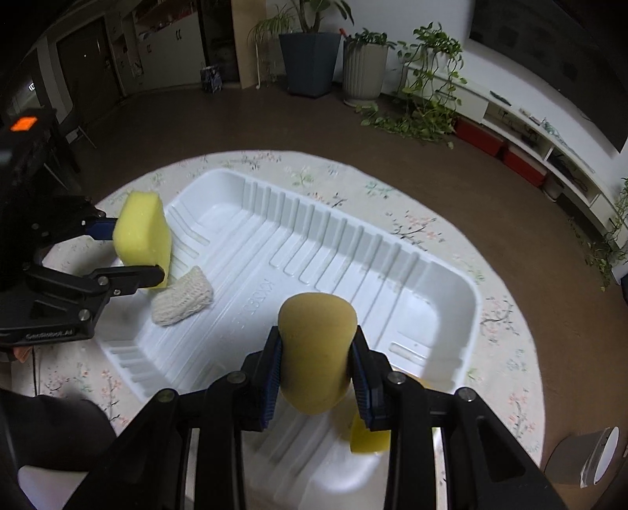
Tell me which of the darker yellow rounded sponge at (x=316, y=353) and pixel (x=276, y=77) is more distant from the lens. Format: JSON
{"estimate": "pixel (x=276, y=77)"}
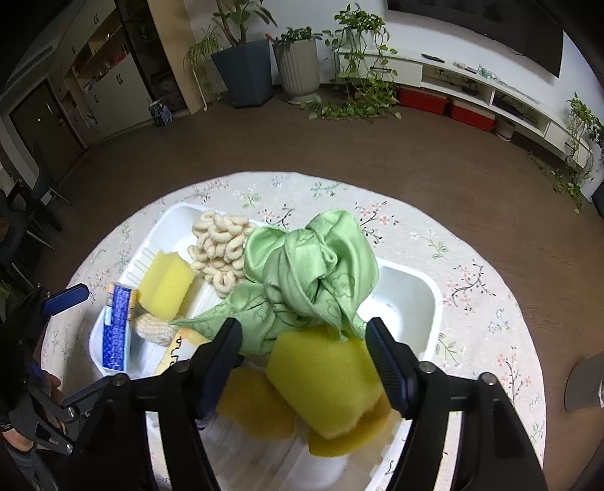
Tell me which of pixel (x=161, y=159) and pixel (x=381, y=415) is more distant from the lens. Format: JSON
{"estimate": "pixel (x=161, y=159)"}
